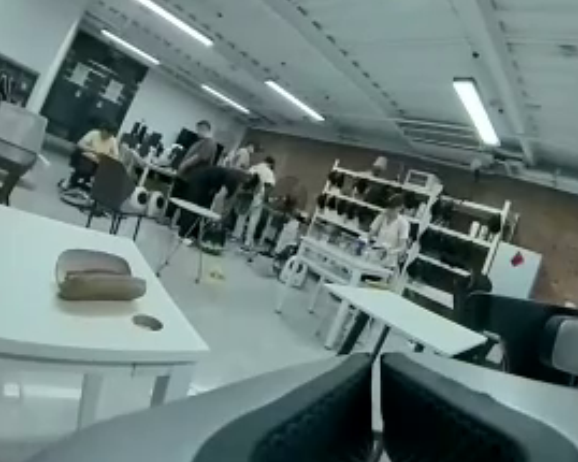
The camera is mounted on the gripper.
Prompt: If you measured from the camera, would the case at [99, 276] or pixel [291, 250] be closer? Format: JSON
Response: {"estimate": "case at [99, 276]"}

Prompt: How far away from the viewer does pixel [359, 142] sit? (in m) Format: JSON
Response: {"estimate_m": 4.83}

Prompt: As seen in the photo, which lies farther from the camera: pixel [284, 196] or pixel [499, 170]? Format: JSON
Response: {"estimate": "pixel [284, 196]"}

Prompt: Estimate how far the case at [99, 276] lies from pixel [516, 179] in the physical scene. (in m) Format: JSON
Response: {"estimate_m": 4.50}

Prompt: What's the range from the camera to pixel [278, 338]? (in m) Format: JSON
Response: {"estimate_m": 2.68}

